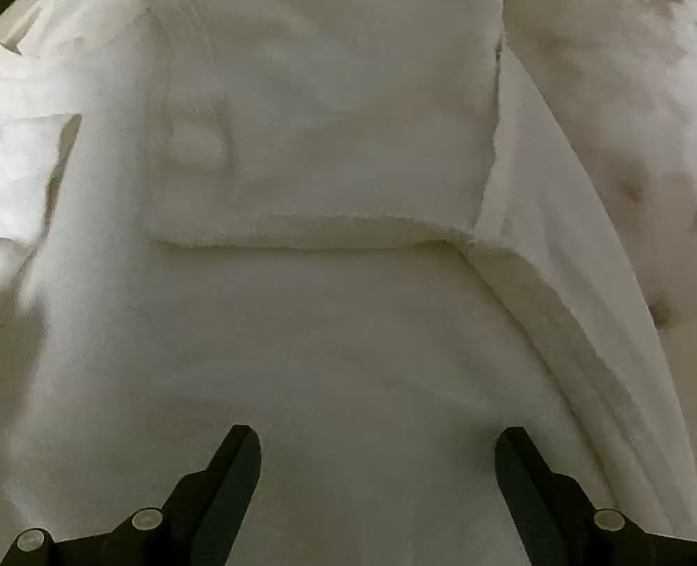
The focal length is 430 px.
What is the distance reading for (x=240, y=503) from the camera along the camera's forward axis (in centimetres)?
9.4

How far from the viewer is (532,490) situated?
8.0cm

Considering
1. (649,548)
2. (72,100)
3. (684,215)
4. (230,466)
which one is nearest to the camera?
(649,548)

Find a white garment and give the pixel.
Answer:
(325, 78)

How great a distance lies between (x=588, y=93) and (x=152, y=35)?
0.730 feet

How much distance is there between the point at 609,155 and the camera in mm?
145

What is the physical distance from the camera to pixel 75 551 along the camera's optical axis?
65 millimetres

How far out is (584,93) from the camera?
0.492ft

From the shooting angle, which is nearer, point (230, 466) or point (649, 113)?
point (230, 466)

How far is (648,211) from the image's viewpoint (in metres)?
0.138

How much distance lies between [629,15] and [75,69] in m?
0.311

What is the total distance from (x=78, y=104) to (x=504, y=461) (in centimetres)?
26.6

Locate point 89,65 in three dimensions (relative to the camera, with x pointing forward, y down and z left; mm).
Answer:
(203, -135, 158)

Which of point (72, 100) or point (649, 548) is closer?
point (649, 548)

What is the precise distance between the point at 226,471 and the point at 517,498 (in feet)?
0.227

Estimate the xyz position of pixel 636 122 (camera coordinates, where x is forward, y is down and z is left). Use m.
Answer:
(0.145, -0.072, -0.120)

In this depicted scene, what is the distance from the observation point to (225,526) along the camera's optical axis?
0.276ft

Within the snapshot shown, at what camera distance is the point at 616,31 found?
15.1cm
